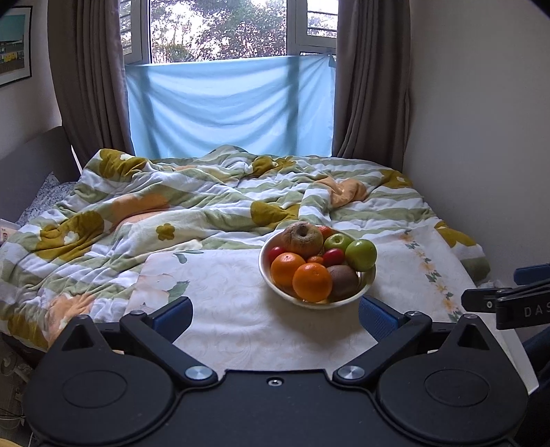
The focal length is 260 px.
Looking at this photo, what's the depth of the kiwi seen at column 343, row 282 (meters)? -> 0.378 meters
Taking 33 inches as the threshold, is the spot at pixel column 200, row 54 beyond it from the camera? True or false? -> true
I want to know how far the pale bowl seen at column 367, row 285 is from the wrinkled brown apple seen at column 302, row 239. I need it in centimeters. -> 13.3 centimeters
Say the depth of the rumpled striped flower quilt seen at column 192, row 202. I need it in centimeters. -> 97.8 centimeters
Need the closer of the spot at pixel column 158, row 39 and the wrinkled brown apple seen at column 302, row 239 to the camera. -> the wrinkled brown apple seen at column 302, row 239
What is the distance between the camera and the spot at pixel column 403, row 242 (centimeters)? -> 52.6 centimeters
